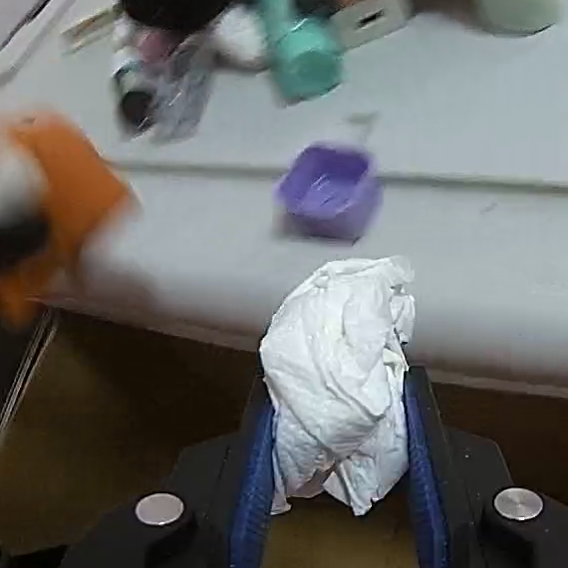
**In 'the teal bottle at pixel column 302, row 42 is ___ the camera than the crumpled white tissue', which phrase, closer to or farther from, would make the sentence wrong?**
closer to

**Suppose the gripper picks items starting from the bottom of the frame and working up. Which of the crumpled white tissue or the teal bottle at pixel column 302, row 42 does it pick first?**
the crumpled white tissue

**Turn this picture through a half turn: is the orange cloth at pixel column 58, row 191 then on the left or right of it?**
right

